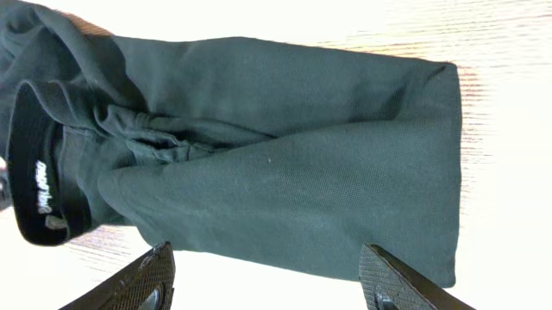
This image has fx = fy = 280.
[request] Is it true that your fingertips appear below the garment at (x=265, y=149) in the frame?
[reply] Yes.
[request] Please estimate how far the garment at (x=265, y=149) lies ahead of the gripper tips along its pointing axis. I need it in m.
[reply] The garment at (x=265, y=149) is 0.087 metres ahead.
